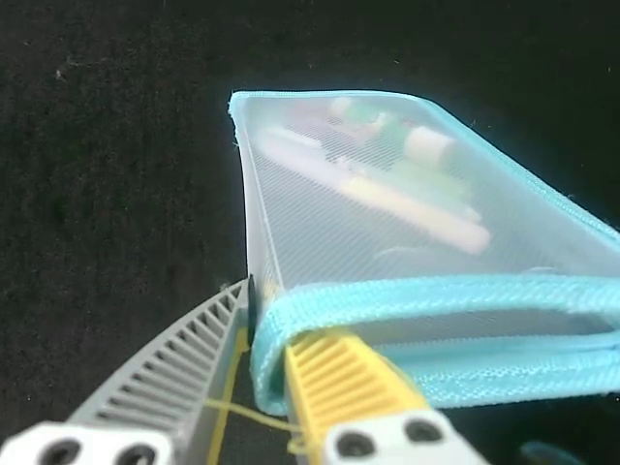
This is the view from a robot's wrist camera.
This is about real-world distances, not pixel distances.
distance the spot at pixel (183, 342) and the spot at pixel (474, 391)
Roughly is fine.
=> It's about 8 cm.
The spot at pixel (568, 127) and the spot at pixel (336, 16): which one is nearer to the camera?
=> The spot at pixel (568, 127) is the nearer one.
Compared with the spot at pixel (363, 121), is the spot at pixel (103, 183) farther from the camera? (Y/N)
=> Y.
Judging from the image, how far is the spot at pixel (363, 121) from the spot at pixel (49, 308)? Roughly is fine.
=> Straight line: 26 cm.
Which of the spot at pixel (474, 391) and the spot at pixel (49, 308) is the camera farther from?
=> Probably the spot at pixel (49, 308).
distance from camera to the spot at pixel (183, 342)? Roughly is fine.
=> The spot at pixel (183, 342) sits about 11 cm away.
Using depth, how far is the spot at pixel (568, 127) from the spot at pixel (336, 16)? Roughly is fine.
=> Around 20 cm.
